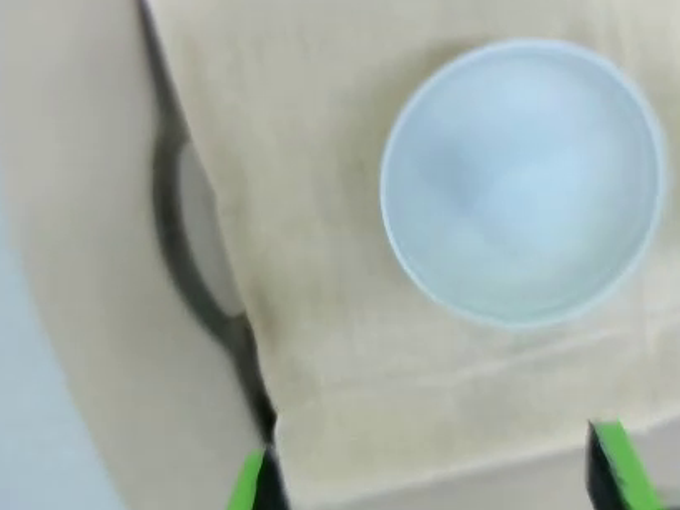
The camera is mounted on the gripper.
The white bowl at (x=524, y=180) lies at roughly 26.9 centimetres from the camera.
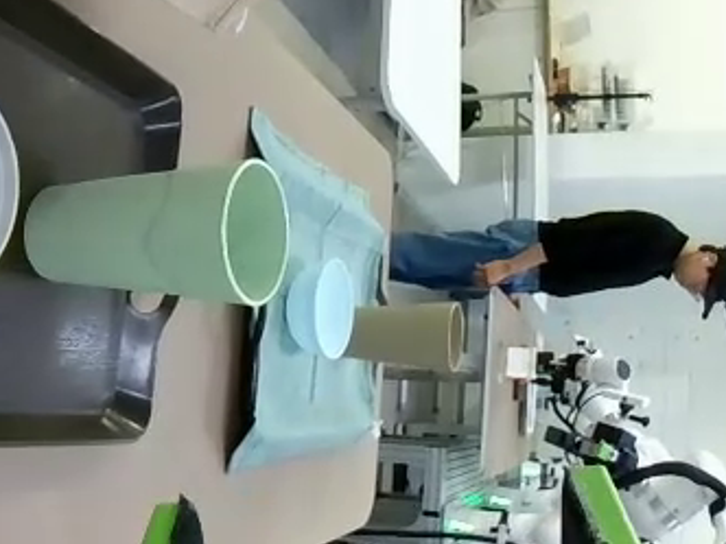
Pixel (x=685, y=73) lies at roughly 427.1 centimetres from the camera.
